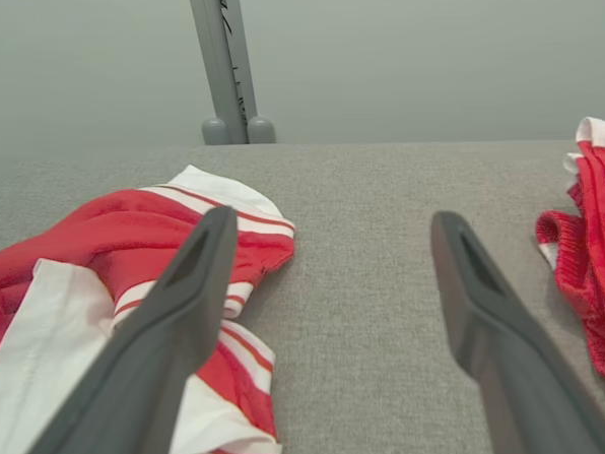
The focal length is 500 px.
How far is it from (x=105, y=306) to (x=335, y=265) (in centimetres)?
12.1

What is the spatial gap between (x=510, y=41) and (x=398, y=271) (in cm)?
46.6

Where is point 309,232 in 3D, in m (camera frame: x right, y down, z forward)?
(0.004, 0.002, 0.312)

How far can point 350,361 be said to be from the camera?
23.4cm

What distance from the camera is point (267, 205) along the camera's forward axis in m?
0.321

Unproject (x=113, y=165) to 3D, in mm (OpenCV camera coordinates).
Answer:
(-159, -53, 422)

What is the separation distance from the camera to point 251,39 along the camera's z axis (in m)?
0.652

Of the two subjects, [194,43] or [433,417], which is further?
[194,43]

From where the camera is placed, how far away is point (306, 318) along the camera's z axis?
25.7 cm

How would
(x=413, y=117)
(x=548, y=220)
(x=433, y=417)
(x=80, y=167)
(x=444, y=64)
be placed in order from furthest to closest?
(x=413, y=117) → (x=444, y=64) → (x=80, y=167) → (x=548, y=220) → (x=433, y=417)

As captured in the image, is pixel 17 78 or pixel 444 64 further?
pixel 17 78

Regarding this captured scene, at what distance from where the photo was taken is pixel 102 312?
0.239 meters

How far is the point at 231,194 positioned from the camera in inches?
12.55

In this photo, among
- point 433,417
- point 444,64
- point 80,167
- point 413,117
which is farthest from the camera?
point 413,117

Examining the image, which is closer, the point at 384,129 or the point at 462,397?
the point at 462,397

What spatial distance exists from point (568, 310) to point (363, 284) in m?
0.106

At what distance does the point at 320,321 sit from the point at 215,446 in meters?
0.084

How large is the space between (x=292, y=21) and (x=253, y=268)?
466 mm

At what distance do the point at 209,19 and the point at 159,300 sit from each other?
0.642 metres

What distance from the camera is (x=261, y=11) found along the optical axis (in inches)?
24.63

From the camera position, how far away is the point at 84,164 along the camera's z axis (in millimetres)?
431

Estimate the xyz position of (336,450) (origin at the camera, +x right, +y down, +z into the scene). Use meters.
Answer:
(0.014, 0.090, 0.204)

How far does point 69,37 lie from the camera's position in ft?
2.254
